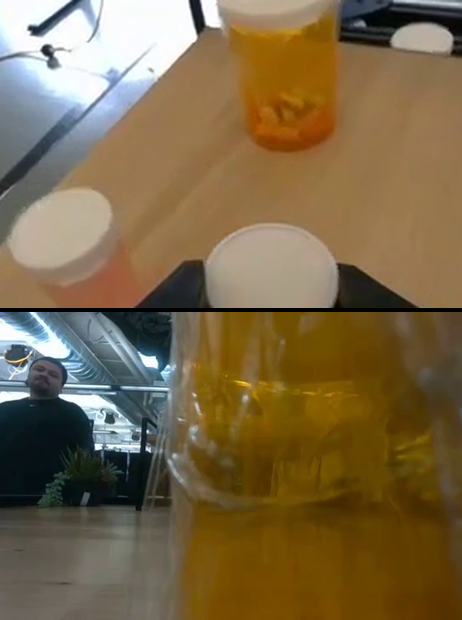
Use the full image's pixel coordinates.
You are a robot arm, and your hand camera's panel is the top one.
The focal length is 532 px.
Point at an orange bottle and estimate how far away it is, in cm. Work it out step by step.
Pixel: (287, 54)
Edge pixels: (233, 53), (335, 53)
Apparent size = 335 - 233 = 102 px
Physical size ~ 3.9 cm
Depth = focal length * physical size / apparent size = 532 * 3.9 / 102 = 20.3 cm
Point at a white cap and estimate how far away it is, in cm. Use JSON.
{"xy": [271, 284], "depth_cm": 10.2}
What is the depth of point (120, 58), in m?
2.408
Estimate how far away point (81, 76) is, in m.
2.365
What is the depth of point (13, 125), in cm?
218.6
